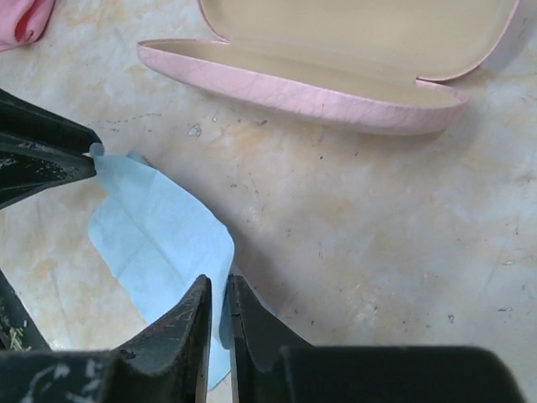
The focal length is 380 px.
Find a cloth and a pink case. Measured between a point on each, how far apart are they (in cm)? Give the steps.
Cloth: at (158, 238), depth ≈ 20.4 cm
Pink case: at (353, 64), depth ≈ 18.5 cm
Gap across the image ≈ 13.3 cm
Depth gap = 20.4 - 18.5 = 1.9 cm
Distance = √(gap across the image² + depth gap²) = √(13.3² + 1.9²) = 13.4 cm
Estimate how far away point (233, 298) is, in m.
0.12
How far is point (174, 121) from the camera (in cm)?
23.5
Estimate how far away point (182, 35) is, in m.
0.25
